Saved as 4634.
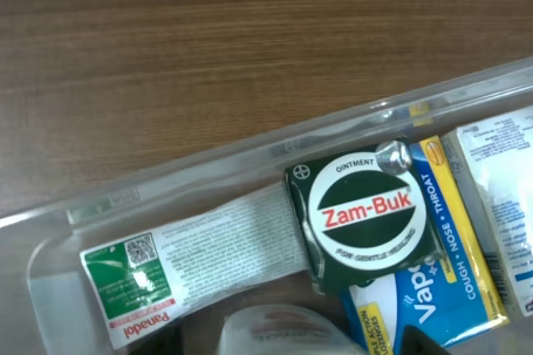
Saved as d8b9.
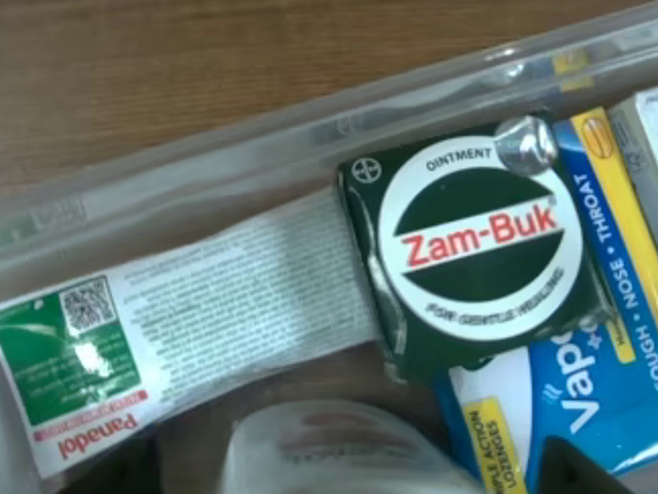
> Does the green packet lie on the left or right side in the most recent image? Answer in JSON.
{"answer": "right"}
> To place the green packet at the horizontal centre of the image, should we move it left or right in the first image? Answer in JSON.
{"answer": "left"}
